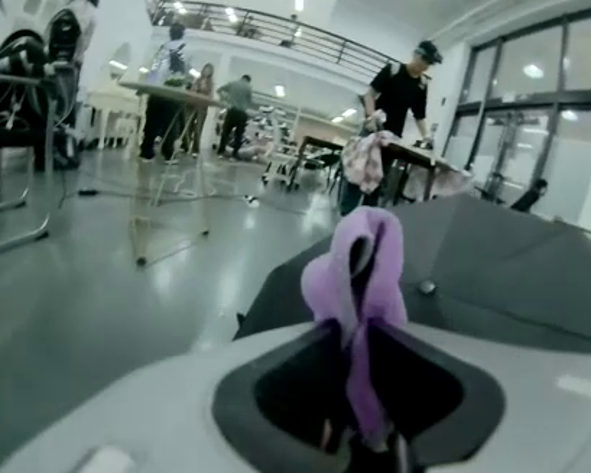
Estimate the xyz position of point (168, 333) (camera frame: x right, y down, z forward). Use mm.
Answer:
(-374, 281, 597)

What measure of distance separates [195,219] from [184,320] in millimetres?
818

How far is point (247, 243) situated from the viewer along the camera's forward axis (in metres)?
1.200

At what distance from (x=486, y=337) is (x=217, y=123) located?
5.819 meters

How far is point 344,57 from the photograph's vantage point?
14.190 feet

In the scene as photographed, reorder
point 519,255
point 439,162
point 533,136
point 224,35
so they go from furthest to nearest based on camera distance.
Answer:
point 224,35 > point 533,136 > point 439,162 > point 519,255

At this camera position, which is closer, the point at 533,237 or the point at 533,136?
the point at 533,237

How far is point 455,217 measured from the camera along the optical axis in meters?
0.358

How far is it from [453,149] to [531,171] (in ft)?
6.837

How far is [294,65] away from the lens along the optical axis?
167.45 inches

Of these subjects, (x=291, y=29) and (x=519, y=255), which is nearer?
(x=519, y=255)

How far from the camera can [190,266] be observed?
35.74 inches

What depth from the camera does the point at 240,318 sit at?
1.863 feet

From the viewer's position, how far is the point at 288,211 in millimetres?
1890

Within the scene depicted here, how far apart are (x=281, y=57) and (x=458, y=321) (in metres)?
5.805

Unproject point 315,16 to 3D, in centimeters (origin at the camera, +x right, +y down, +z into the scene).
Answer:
(21.0, -559.0, 400.7)

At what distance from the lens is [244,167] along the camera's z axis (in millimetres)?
3620
